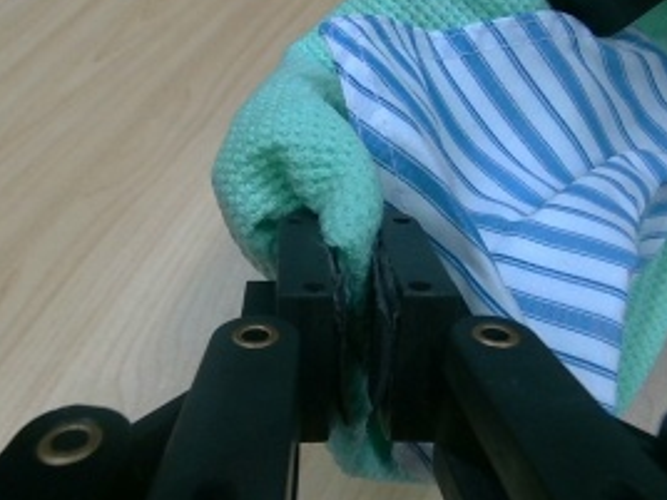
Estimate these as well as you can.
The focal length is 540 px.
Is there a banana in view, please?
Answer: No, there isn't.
how far away is the spot at pixel (374, 309) from the camera in this shot
Answer: around 93 mm
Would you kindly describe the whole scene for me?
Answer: A black gripper is pinching a bunched part of a textured mint-green cloth. Fabric with blue and white stripes lies next to it, and the surface below has a light wood grain.
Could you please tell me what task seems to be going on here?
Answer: Handling or folding cloth
Find the distance between the green cloth at (289, 160) and the camera.
Answer: around 100 mm
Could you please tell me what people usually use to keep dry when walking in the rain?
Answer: An umbrella
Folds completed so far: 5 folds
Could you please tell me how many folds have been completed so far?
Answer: 5 folds
